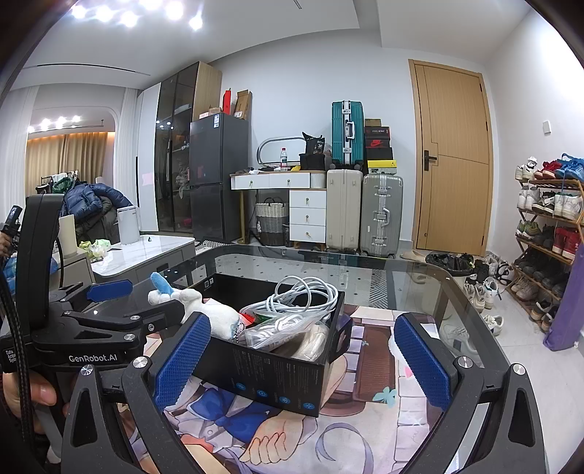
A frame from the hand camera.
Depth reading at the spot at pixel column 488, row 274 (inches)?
52.5

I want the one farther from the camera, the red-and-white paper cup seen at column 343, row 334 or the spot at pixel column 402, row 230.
not in frame

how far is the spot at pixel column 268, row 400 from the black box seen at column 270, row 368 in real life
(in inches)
1.9

